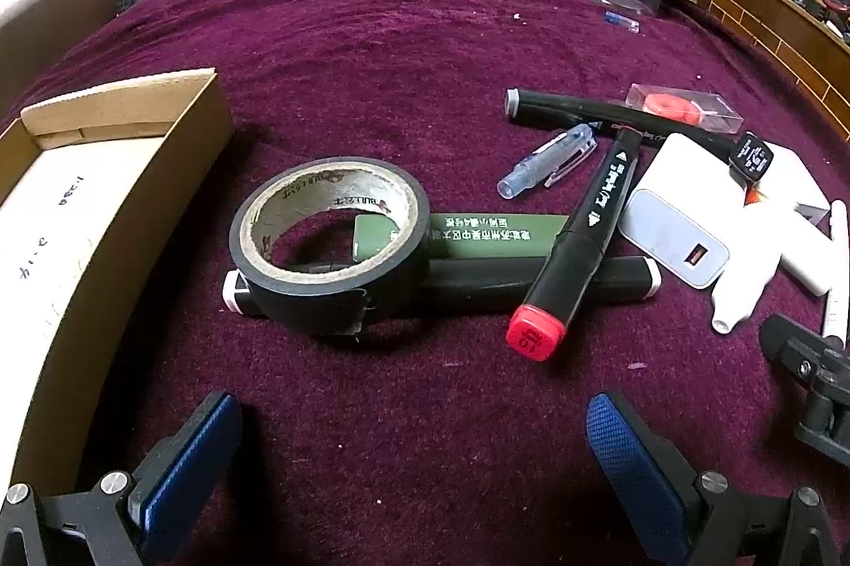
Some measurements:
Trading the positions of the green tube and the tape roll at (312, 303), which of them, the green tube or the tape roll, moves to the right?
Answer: The tape roll.
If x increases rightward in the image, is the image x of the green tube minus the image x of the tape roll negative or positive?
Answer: Positive.
